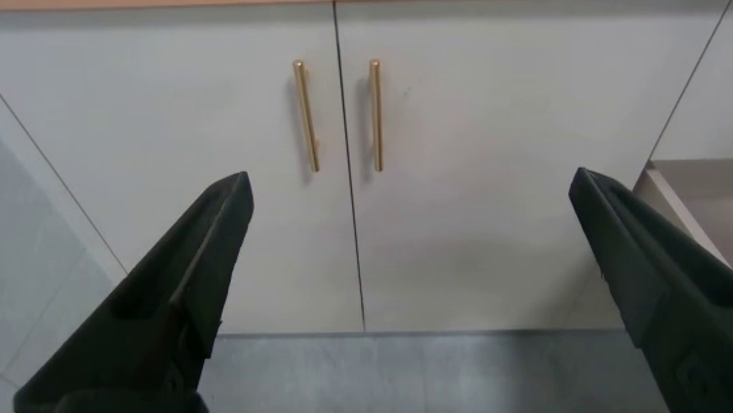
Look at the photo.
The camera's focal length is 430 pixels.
Q: Tell which is farther away: the spot at (x=70, y=283) or the spot at (x=352, y=7).
A: The spot at (x=70, y=283) is the farther one.
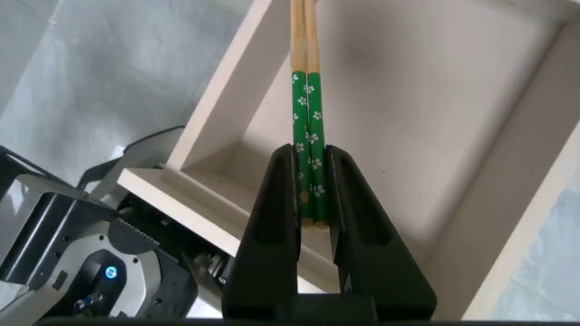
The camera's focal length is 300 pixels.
Q: Tell which is farther away: the spot at (x=86, y=43) or the spot at (x=459, y=103).
A: The spot at (x=86, y=43) is the farther one.
